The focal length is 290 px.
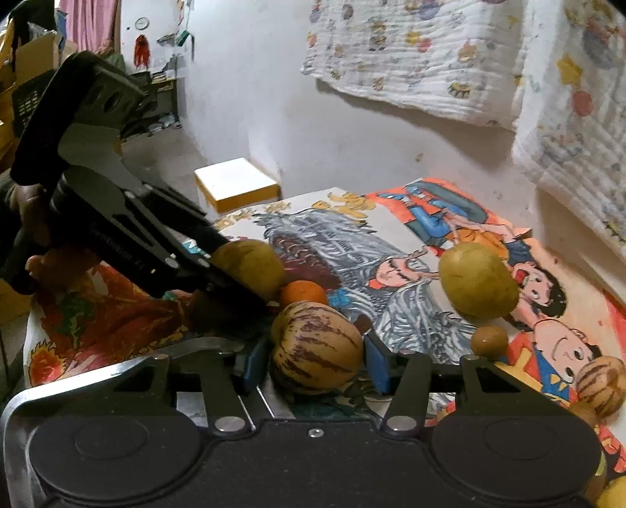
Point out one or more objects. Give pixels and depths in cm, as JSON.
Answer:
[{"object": "striped pepino melon", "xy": [316, 353], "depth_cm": 12.1}]

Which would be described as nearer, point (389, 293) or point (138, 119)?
point (389, 293)

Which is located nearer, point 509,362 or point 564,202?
point 509,362

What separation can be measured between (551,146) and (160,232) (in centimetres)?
31.5

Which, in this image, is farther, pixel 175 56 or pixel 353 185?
pixel 175 56

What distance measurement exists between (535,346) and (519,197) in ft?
0.66

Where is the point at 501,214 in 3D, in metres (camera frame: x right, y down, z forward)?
(0.243, -0.072, 0.326)

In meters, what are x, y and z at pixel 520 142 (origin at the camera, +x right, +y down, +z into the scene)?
(0.198, -0.123, 0.215)

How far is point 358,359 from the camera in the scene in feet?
0.42

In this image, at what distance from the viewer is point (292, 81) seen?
0.67 metres

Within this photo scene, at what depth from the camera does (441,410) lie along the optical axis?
0.502 ft

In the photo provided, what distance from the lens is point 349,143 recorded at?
559mm

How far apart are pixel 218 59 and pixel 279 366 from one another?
1.65 meters

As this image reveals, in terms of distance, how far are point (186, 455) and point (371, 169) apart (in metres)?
0.55

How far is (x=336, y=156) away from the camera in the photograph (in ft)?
2.02

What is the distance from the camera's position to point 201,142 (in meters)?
2.11

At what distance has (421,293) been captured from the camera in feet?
0.74

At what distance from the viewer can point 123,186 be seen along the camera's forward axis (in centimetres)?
14.2
